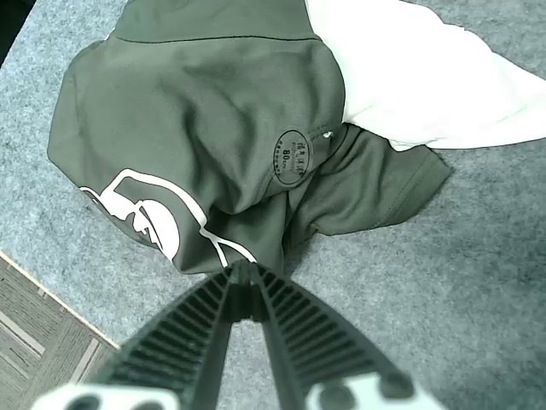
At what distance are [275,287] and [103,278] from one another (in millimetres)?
241

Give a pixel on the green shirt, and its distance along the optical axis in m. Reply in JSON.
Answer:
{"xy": [197, 137], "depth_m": 0.222}

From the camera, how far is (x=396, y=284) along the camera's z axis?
10.12 inches

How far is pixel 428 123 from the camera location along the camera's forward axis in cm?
24.4

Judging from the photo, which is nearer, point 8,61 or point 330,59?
point 330,59

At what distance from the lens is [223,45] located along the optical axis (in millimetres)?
223

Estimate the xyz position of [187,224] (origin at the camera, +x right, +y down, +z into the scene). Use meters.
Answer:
(-0.047, 0.010, 0.213)

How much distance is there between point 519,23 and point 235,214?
0.23 m

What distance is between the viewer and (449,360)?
0.803ft

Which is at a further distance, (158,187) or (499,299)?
(499,299)

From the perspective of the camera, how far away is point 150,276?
30.4 centimetres

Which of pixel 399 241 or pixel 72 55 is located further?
pixel 72 55

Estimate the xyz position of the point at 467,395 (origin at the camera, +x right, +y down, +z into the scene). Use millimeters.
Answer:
(122, 118, 240)

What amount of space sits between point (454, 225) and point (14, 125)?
0.37 metres

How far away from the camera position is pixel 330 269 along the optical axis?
26.9 cm

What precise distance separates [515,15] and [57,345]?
1.21 meters

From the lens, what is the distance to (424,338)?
249 millimetres

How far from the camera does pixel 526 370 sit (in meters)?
0.23
